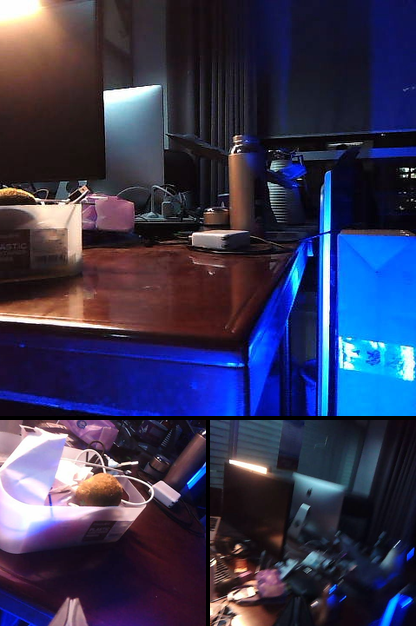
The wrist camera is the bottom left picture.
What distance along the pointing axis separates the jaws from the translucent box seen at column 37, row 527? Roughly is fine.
13 centimeters.

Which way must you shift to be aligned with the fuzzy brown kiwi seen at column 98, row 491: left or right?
Right.

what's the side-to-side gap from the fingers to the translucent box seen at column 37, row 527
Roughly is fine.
6 centimeters to the left.

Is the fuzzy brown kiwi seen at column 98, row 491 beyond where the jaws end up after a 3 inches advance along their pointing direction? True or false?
True.

